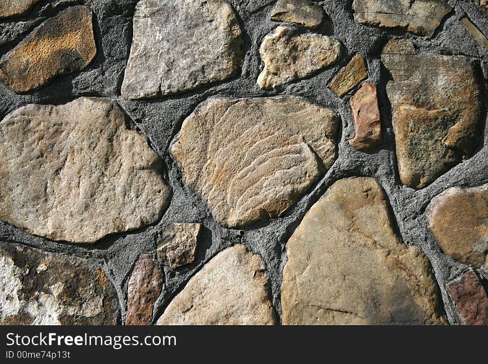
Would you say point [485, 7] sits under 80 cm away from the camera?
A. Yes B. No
B

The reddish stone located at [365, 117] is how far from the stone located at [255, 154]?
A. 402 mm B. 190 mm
B

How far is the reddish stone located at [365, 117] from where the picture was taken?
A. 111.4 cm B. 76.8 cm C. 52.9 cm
A

